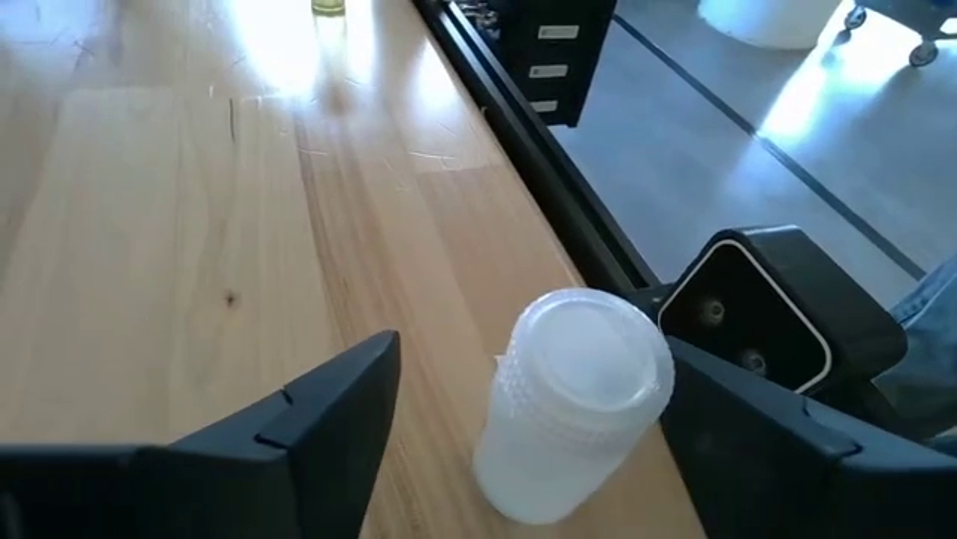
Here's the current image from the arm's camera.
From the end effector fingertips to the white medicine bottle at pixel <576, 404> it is 2.3 centimeters.
